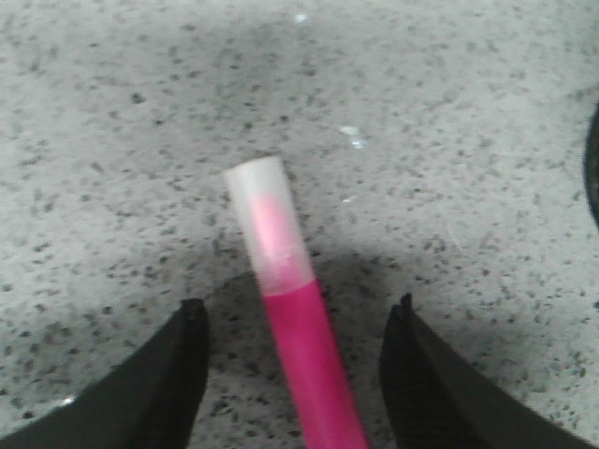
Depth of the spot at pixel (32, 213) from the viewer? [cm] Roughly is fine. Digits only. 13
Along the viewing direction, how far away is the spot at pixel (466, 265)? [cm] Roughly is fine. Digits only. 14
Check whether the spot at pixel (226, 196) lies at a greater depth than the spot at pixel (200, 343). yes
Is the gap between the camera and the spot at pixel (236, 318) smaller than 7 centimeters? no
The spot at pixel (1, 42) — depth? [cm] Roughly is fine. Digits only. 13
